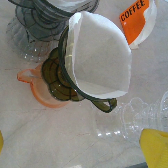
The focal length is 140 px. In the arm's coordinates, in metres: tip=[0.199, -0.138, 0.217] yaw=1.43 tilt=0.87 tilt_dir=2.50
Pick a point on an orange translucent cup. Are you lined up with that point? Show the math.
Orange translucent cup: pixel (38, 95)
Going straight down, the gripper lands at: (19, 129)
Error right in the image ≈ 0.032 m
Error up in the image ≈ 0.067 m
Image right, in the arm's axes = (cos(yaw), sin(yaw)) = (cos(1.43), sin(1.43)) = (0.140, 0.990)
Image up, in the arm's axes = (-sin(yaw), cos(yaw)) = (-0.990, 0.140)
Move = error right * image right + error up * image up = 0.032 * (0.140, 0.990) + 0.067 * (-0.990, 0.140) = (-0.062, 0.041) m
New position = tip + move = (0.199, -0.138) + (-0.062, 0.041) = (0.137, -0.097) m
Length of the move = sqrt((-0.062)^2 + 0.041^2) = 0.074 m
Lined up (within 0.02 m)? 0.074 >= 0.02, so no
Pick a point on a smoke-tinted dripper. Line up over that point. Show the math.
Smoke-tinted dripper: pixel (39, 25)
Going straight down, the gripper lands at: (19, 129)
Error right in the image ≈ -0.002 m
Error up in the image ≈ 0.157 m
Image right, in the arm's axes = (cos(yaw), sin(yaw)) = (cos(1.43), sin(1.43)) = (0.140, 0.990)
Image up, in the arm's axes = (-sin(yaw), cos(yaw)) = (-0.990, 0.140)
Move = error right * image right + error up * image up = -0.002 * (0.140, 0.990) + 0.157 * (-0.990, 0.140) = (-0.156, 0.020) m
New position = tip + move = (0.199, -0.138) + (-0.156, 0.020) = (0.043, -0.118) m
Length of the move = sqrt((-0.156)^2 + 0.020^2) = 0.157 m
Lined up already (within 0.02 m)? 0.157 >= 0.02, so no
